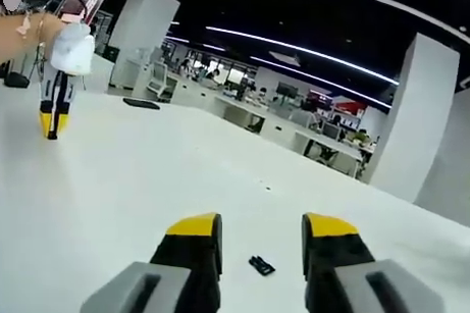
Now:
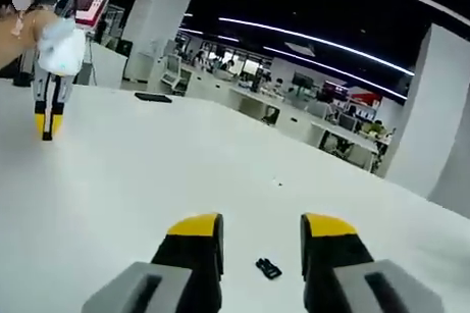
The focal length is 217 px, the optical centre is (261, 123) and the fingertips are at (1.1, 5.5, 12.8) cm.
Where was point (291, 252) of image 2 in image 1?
[287, 252]
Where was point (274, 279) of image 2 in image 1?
[267, 275]
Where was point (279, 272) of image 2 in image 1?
[273, 269]
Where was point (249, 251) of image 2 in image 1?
[242, 249]
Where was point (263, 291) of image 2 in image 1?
[258, 287]
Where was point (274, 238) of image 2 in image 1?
[268, 237]
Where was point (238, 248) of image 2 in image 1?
[233, 247]
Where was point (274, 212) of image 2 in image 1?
[265, 214]
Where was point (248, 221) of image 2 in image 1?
[240, 222]
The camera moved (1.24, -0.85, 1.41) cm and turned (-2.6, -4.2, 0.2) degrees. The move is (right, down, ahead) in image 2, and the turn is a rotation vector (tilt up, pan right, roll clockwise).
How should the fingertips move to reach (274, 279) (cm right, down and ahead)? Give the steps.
Same point in image 1: (267, 275)
Lens distortion: large, but it mostly cancels out here
Corrected for the turn = (267, 275) rotated by (2.6, 4.2, -0.2) degrees = (283, 261)
Parallax in y = 261 - 279 = -18 px
Pixels from centre = 261 - 123 = 138 px
Depth = (focal length × move down - pixels from centre × move ahead) / parallax = (217 × (-0.85) - 138 × 1.41) / (-18) = (-184.45 - 194.58) / (-18) = -379.03 / (-18) = 21.1 cm
Right of the camera ≈ 1.5 cm
Down from the camera ≈ 18.7 cm
Offset = (right, down, depth) - fingertips = (1.5, 18.7, 21.1) - (1.1, 5.5, 12.8) = (0.4, 13.2, 8.3) cm
Between the fingers? no
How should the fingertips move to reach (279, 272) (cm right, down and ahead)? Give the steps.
Same point in image 1: (273, 269)
Lens distortion: too large to triangulate
Depth ≈ 21.7 cm
Right of the camera ≈ 2.2 cm
Down from the camera ≈ 18.1 cm
Offset = (right, down, depth) - fingertips = (2.2, 18.1, 21.7) - (1.1, 5.5, 12.8) = (1.1, 12.6, 8.9) cm
Between the fingers? no
